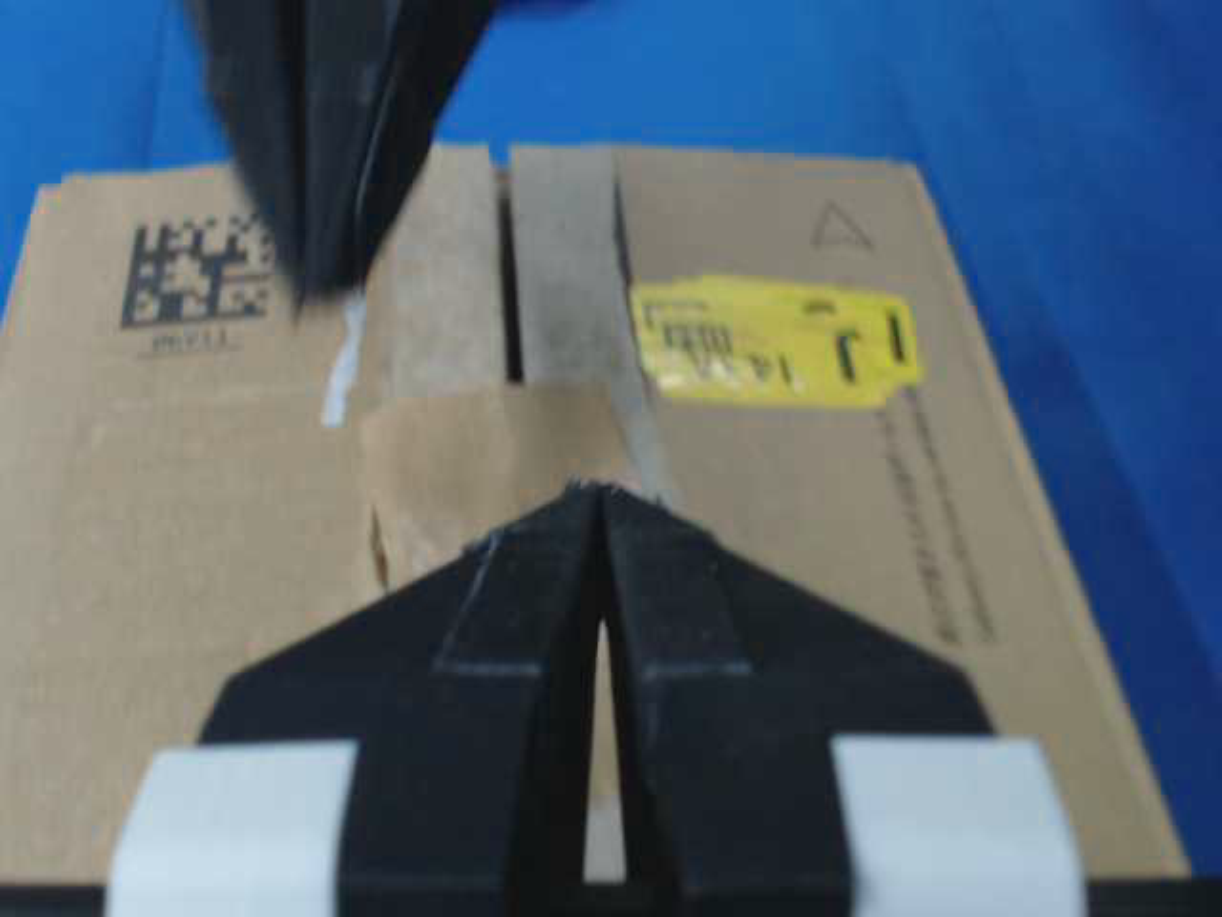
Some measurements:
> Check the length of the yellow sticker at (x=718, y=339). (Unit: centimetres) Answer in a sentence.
I'd put the yellow sticker at (x=718, y=339) at 6.2 centimetres.
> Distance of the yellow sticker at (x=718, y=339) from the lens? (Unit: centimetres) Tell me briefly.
Somewhere near 25.9 centimetres.
